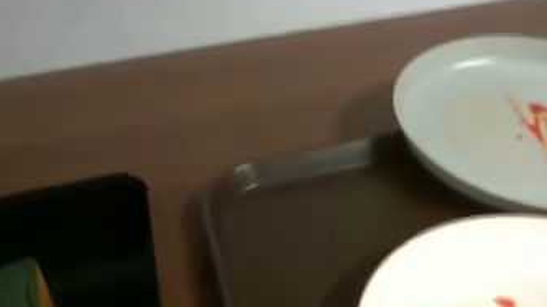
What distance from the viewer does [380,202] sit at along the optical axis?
0.366 meters

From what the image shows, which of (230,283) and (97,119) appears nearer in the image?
(230,283)

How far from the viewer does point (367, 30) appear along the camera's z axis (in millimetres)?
618

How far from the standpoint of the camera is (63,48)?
0.579 meters

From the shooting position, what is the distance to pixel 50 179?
16.10 inches

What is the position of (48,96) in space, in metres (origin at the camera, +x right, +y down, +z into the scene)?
(-0.234, -0.060, 0.534)

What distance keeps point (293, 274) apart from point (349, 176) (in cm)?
10.4

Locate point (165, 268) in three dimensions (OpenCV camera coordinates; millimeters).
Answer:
(-68, 72, 326)

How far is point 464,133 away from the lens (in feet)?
1.322

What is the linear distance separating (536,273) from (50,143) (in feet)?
1.245

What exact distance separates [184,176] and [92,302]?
131 millimetres

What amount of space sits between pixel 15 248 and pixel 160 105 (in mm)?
211

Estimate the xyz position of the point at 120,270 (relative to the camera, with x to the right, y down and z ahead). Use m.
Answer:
(-0.096, 0.073, 0.323)

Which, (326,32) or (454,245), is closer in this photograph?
(454,245)

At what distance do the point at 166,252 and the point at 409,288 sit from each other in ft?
0.487

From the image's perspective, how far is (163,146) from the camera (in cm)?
44.2

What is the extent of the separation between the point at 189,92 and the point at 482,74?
0.257 m

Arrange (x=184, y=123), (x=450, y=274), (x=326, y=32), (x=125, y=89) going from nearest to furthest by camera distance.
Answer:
(x=450, y=274), (x=184, y=123), (x=125, y=89), (x=326, y=32)

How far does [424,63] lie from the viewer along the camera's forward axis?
43.5 centimetres

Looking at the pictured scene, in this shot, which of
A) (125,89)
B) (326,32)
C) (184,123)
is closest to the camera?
(184,123)

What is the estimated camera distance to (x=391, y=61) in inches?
21.63

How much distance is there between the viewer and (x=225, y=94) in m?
0.512

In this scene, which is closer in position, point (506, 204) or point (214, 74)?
point (506, 204)
